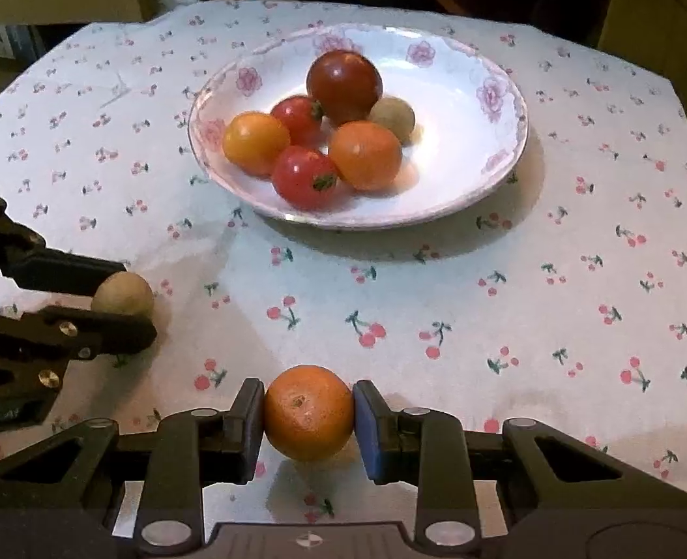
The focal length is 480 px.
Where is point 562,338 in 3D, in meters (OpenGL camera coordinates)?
(0.096, -0.026, -0.195)

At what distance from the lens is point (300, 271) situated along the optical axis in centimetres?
22.2

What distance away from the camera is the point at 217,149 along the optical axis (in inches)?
9.41

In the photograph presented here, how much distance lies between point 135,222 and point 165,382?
9.9cm

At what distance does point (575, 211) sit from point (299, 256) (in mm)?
148

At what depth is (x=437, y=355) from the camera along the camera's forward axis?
195 millimetres

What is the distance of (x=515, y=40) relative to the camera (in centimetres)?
33.2

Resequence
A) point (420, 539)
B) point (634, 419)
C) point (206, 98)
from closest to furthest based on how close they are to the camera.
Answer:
point (420, 539), point (634, 419), point (206, 98)

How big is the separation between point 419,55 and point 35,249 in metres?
0.253

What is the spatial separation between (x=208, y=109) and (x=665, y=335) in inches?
10.48

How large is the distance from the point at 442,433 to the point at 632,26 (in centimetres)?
39.7

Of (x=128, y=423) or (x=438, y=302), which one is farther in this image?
(x=438, y=302)

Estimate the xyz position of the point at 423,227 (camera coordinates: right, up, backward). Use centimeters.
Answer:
(4.0, 2.5, -23.4)

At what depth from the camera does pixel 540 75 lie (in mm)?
310

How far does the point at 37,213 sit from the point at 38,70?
8.21 inches

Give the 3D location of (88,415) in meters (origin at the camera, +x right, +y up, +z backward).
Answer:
(-0.108, -0.058, -0.180)

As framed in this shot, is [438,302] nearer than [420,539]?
No

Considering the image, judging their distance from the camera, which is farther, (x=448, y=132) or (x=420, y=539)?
(x=448, y=132)

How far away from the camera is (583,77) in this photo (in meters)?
0.313

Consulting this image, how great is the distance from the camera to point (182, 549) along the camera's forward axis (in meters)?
0.052

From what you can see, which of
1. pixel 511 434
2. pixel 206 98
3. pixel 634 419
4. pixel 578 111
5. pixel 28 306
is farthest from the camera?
pixel 578 111

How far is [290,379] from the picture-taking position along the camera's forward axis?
0.445 ft

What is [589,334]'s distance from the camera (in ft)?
0.641
